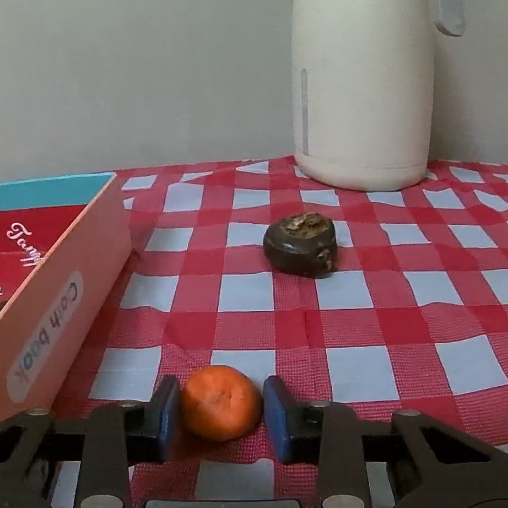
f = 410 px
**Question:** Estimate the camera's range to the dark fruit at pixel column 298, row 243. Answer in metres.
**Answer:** 0.230

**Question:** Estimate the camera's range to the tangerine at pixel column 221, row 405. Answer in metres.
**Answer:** 0.139

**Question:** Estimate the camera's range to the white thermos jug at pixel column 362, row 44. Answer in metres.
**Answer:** 0.261

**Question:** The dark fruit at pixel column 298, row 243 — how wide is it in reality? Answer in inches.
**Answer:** 1.7

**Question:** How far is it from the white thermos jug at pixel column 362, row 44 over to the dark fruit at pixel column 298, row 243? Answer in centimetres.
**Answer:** 17.4

